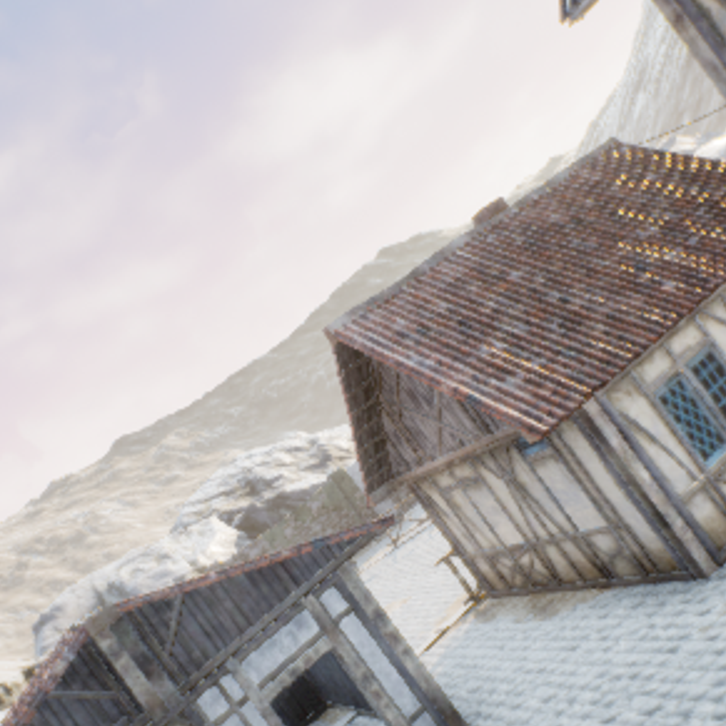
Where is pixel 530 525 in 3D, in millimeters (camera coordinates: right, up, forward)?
(2790, -2820, 13482)

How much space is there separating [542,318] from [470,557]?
5.57 m

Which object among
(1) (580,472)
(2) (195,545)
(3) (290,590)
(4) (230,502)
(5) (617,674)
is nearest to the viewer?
(5) (617,674)

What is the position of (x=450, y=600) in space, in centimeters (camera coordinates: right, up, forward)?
(192, -541, 1762)

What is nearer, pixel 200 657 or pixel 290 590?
pixel 200 657

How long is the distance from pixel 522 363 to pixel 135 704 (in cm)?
705

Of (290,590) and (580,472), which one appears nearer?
(290,590)

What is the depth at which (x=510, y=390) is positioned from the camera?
11250 millimetres

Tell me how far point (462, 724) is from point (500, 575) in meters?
4.24

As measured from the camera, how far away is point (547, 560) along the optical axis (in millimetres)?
13617

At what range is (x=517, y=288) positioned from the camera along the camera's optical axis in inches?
526

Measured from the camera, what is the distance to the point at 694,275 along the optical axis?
41.7 ft

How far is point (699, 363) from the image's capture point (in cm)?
1200

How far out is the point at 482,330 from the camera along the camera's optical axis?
41.1 ft

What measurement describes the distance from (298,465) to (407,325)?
2906 cm

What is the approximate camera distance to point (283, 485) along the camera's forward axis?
38827mm

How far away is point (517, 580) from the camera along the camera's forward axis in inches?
582

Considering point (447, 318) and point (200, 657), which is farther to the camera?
point (447, 318)

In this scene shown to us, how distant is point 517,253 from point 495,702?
24.2 ft

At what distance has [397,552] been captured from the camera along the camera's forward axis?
2655cm

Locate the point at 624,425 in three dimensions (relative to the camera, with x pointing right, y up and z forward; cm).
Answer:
(354, -92, 1110)

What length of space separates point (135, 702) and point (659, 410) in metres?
8.11

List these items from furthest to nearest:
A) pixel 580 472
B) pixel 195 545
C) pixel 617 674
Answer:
pixel 195 545, pixel 580 472, pixel 617 674
